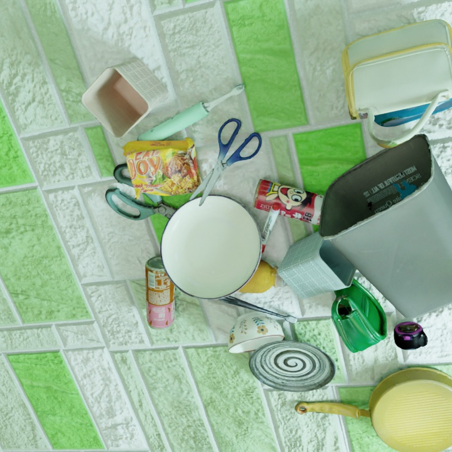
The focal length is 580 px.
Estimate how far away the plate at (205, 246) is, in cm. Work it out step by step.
Opposite edges: (211, 194), (211, 299)
Actual span across the view ≈ 19.2 cm
Apparent span = 299 − 194 = 105 px
Depth = focal length × actual span ÷ apparent span = 580 × 19.2 ÷ 105 = 106.1 cm
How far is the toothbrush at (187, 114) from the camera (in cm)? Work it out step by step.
Opposite edges: (143, 140), (244, 84)
Actual span across the view ≈ 19.8 cm
Apparent span = √((244 − 143)² + (140 − 84)²) = 115 px
Depth = focal length × actual span ÷ apparent span = 580 × 19.8 ÷ 115 = 99.9 cm
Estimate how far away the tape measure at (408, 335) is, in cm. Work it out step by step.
Opposite edges: (393, 337), (427, 337)
Actual span across the view ≈ 6.3 cm
Apparent span = 427 − 393 = 34 px
Depth = focal length × actual span ÷ apparent span = 580 × 6.3 ÷ 34 = 107.5 cm
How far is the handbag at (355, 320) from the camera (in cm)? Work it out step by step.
Opposite edges: (338, 290), (372, 345)
Actual span across the view ≈ 11.7 cm
Apparent span = √((372 − 338)² + (345 − 290)²) = 65 px
Depth = focal length × actual span ÷ apparent span = 580 × 11.7 ÷ 65 = 104.4 cm
